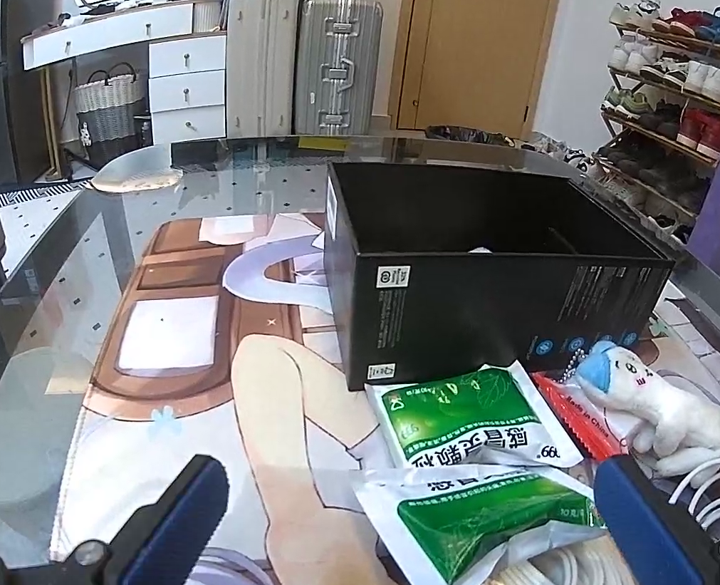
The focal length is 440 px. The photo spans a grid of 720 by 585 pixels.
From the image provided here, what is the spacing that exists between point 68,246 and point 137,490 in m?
0.26

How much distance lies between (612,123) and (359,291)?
205.1 centimetres

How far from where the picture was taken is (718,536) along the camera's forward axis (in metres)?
0.13

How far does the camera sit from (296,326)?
0.795ft

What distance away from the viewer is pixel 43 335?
222 millimetres

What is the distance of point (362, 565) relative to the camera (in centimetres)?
13.3

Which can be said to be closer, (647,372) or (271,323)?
(647,372)

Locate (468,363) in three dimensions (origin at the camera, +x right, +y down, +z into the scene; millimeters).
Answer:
(52, 34, 206)

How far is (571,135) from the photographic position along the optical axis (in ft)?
7.04

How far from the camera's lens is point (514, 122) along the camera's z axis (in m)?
2.47

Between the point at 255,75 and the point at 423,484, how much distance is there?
1.87m

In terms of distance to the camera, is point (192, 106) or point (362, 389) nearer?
point (362, 389)

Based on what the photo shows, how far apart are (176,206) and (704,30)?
64.98 inches

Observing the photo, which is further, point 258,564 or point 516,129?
point 516,129

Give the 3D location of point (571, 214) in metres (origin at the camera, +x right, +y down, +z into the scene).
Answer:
(0.147, -0.058, 0.280)

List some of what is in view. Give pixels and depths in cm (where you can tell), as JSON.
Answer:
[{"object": "open black cardboard box", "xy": [486, 299], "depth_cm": 18.5}, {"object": "white plush toy", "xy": [671, 413], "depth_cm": 14.9}, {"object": "glass table", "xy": [23, 313]}, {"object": "green-and-white sachet", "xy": [486, 519], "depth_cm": 11.5}, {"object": "red foil packet", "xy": [570, 420], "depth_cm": 17.7}]

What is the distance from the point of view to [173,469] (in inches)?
6.29

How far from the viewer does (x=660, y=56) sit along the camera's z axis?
4.024 feet
